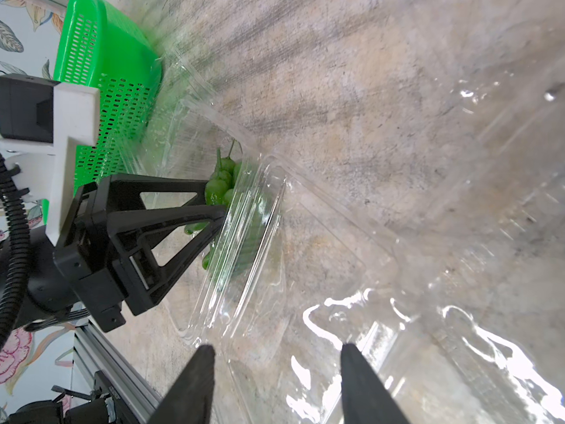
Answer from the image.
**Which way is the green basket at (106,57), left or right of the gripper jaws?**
Left.

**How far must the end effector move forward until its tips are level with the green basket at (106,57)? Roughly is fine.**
0.34m.

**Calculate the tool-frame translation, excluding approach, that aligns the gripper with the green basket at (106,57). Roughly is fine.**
Left 0.22m and up 0.07m.

